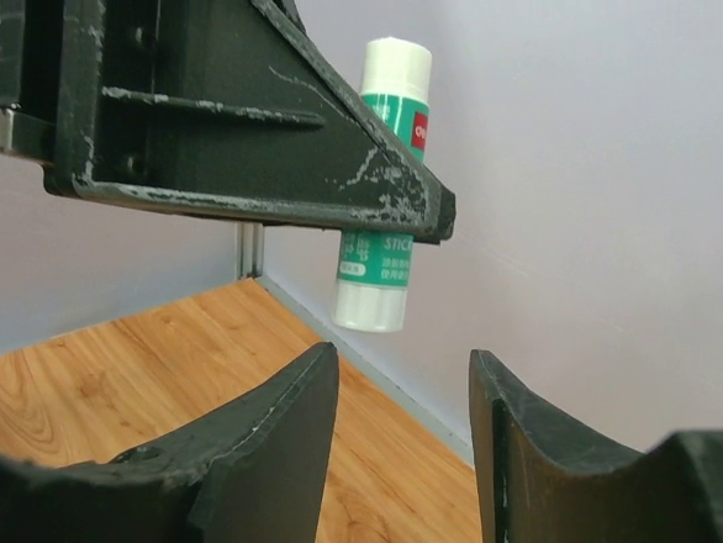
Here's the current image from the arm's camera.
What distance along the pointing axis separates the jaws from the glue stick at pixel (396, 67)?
0.044 meters from the fingertips.
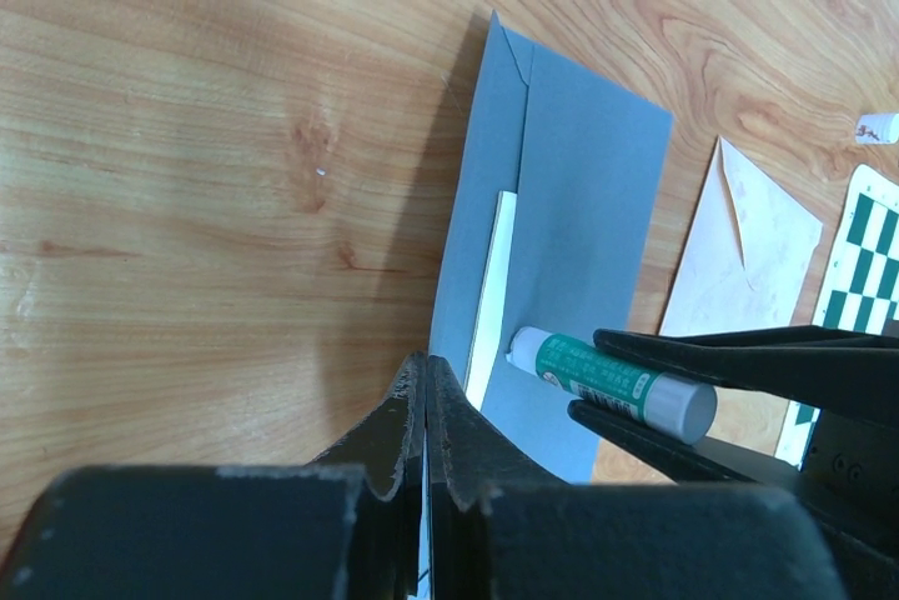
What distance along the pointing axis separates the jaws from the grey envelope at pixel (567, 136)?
0.101 meters from the fingertips.
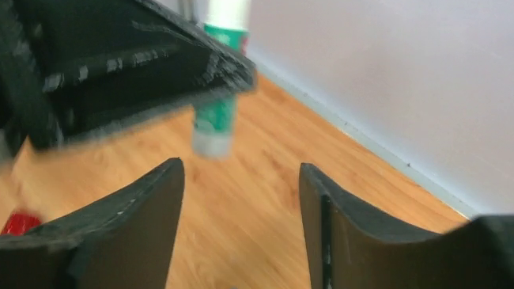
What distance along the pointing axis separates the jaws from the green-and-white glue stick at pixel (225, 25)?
0.038 meters from the fingertips.
